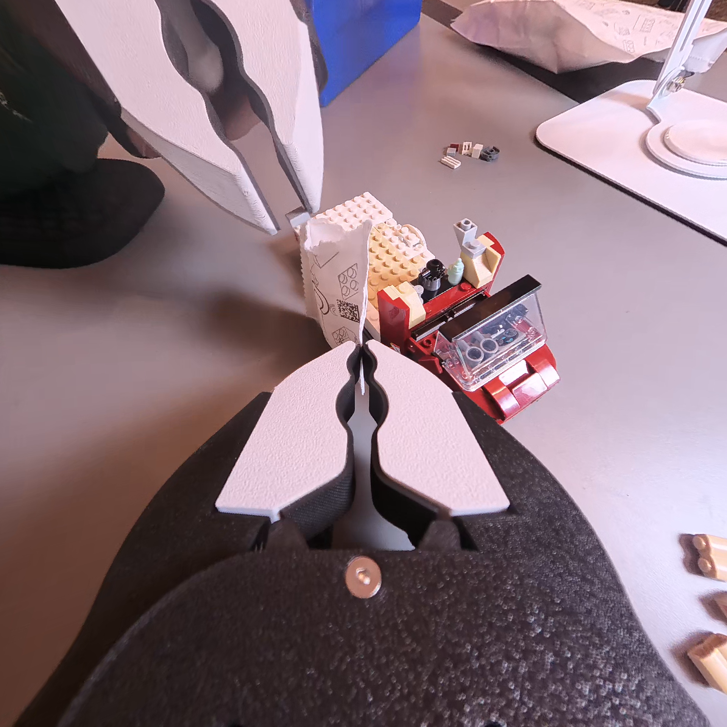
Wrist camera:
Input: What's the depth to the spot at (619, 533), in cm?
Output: 13.5 centimeters
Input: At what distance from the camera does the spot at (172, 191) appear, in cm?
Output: 28.8 centimeters
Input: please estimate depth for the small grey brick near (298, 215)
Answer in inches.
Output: 5.1 inches
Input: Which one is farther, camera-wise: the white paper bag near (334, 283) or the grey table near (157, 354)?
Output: the grey table
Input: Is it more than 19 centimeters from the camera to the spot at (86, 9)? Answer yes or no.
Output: no
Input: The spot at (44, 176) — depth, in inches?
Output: 10.4 inches
